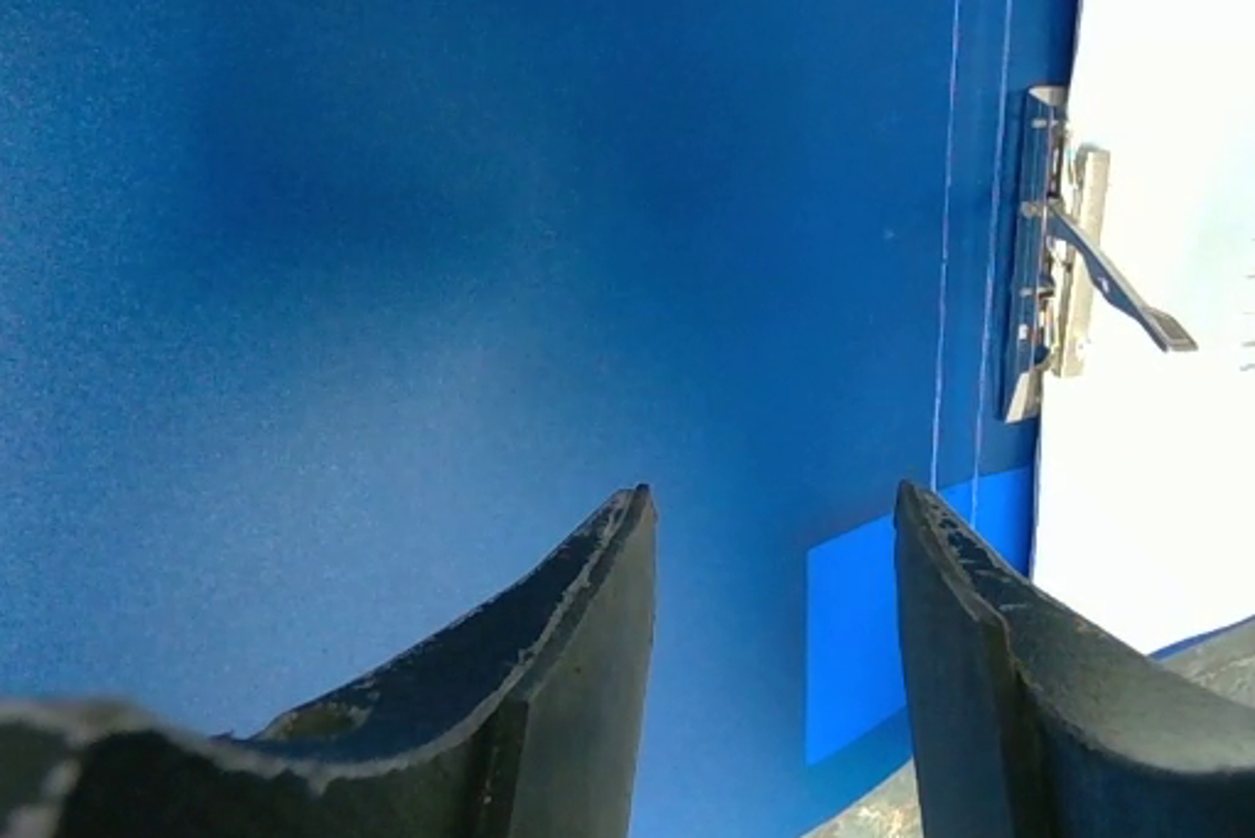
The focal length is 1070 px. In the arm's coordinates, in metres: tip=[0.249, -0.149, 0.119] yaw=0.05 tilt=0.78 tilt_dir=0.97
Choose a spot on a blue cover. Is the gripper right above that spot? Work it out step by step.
Blue cover: at (376, 141)
Where the gripper would land: (526, 340)
Offset right in the image ≈ -0.028 m
Offset up in the image ≈ 0.045 m
Image right, in the arm's axes = (cos(yaw), sin(yaw)) = (cos(0.05), sin(0.05)) = (0.999, 0.050)
Image up, in the arm's axes = (-sin(yaw), cos(yaw)) = (-0.050, 0.999)
Move = offset right × image right + offset up × image up = -0.028 × (0.999, 0.050) + 0.045 × (-0.050, 0.999) = (-0.030, 0.044) m
Goal = tip + move = (0.249, -0.149) + (-0.030, 0.044) = (0.219, -0.105) m
Distance to move = √((-0.030)² + 0.044²) = 0.053 m
Lined up (within 0.02 m)? 0.053 ≥ 0.02, so no
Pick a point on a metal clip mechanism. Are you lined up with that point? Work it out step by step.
Metal clip mechanism: at (1064, 269)
Where the gripper would land: (526, 340)
Offset right in the image ≈ 0.162 m
Offset up in the image ≈ 0.001 m
Image right, in the arm's axes = (cos(yaw), sin(yaw)) = (cos(0.05), sin(0.05)) = (0.999, 0.050)
Image up, in the arm's axes = (-sin(yaw), cos(yaw)) = (-0.050, 0.999)
Move = offset right × image right + offset up × image up = 0.162 × (0.999, 0.050) + 0.001 × (-0.050, 0.999) = (0.162, 0.009) m
Goal = tip + move = (0.249, -0.149) + (0.162, 0.009) = (0.411, -0.140) m
Distance to move = √(0.162² + 0.009²) = 0.162 m
Lined up (within 0.02 m)? 0.162 ≥ 0.02, so no
